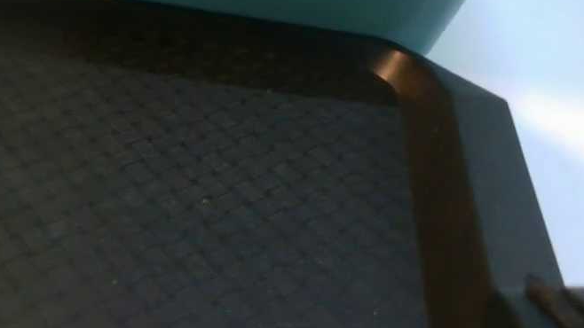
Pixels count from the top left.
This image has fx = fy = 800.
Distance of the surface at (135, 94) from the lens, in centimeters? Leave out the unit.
35.8
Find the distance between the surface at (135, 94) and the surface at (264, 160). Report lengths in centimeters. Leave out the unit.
6.9
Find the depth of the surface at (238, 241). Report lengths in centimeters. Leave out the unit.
30.1
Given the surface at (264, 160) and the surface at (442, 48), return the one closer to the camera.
surface at (264, 160)
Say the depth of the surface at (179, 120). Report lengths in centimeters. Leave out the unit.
34.9
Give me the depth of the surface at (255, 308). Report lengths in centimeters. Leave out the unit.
27.8
